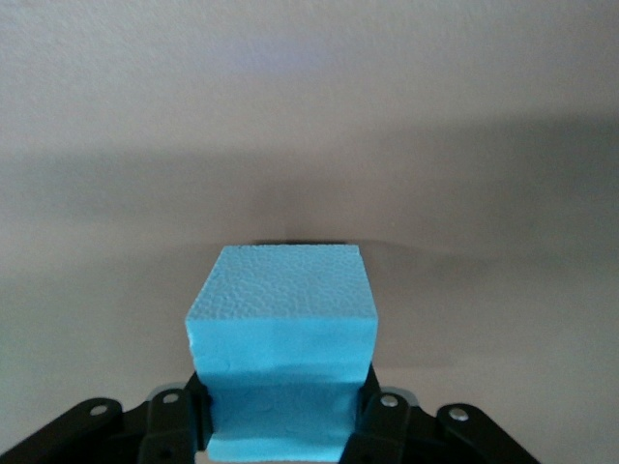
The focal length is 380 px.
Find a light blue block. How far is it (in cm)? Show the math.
Position in the image: (282, 319)
Edge pixels: (191, 353), (371, 353)
Span in the image = 371 − 191 = 180 px
True span ≈ 5.6 cm
Depth = focal length × true span / span in the image = 380 × 5.6 / 180 = 11.8 cm
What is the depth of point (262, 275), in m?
0.135
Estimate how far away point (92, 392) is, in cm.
21.8
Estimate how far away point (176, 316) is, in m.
0.194
